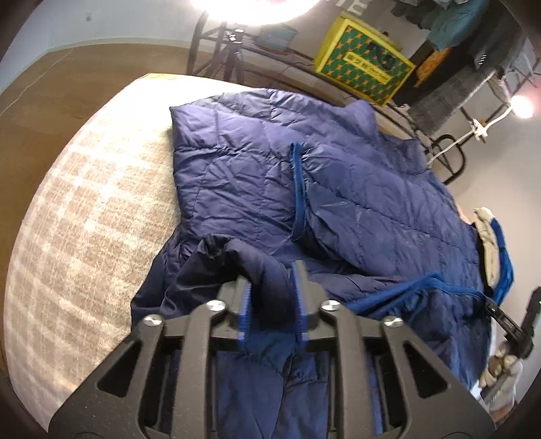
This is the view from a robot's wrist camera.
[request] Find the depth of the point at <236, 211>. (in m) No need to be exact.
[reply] The depth is 0.16m.
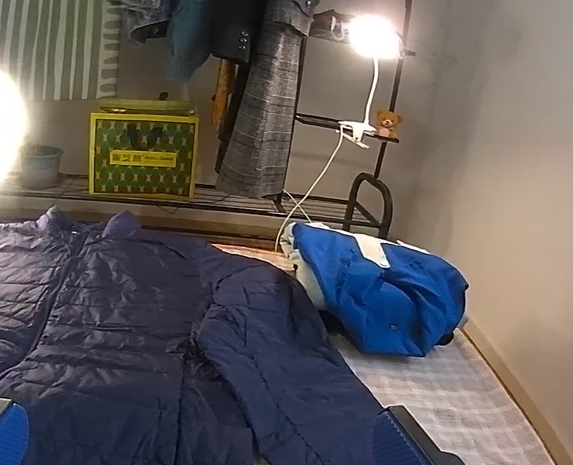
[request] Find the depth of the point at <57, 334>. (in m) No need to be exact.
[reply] The depth is 0.47m.
